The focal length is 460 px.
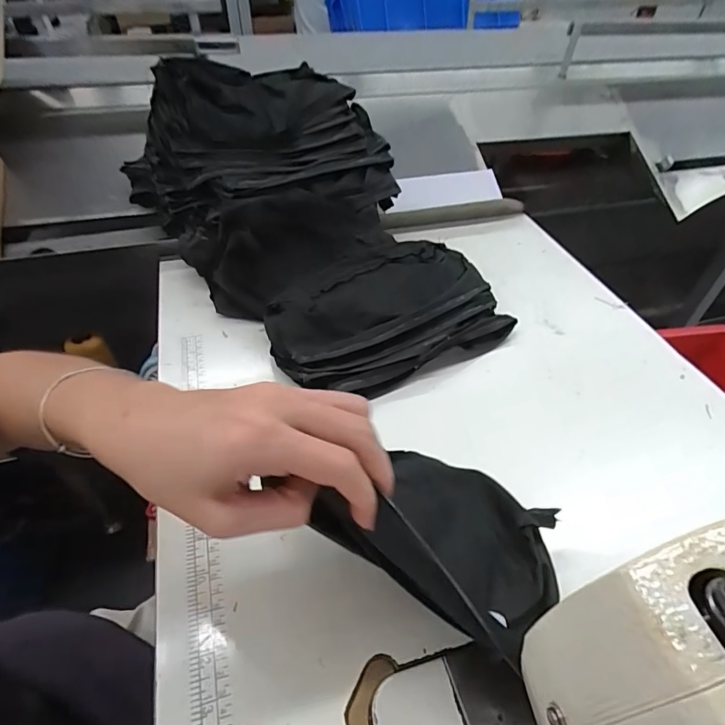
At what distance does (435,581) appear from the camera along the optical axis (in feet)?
0.828

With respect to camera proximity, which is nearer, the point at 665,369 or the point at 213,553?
the point at 213,553

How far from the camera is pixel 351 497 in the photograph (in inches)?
8.09

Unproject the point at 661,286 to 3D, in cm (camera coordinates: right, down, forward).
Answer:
(89.8, -22.9, 138.2)

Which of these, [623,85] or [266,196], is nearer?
[266,196]

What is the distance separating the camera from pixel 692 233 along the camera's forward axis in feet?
3.966

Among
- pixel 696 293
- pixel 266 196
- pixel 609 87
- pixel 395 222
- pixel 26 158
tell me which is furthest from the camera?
pixel 696 293

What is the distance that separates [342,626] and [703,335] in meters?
1.080

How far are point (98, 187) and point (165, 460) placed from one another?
85.5cm

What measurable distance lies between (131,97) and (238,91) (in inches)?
14.35

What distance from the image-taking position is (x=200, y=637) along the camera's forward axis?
29.1cm

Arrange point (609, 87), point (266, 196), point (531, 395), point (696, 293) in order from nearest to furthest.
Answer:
point (531, 395)
point (266, 196)
point (609, 87)
point (696, 293)

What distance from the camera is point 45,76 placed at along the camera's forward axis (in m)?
0.896

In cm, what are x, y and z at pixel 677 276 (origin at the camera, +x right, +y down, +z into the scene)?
(91.5, -25.0, 133.7)

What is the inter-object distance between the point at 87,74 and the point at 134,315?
1.819ft

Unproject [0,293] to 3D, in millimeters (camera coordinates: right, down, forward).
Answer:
(-442, -84, 561)

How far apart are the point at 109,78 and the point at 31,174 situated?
0.232 metres

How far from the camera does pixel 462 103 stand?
3.230 ft

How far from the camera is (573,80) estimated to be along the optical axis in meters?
1.031

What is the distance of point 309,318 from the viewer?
466mm

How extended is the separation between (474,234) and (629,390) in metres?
0.318

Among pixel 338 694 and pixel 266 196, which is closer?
pixel 338 694

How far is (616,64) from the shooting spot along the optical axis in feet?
3.499
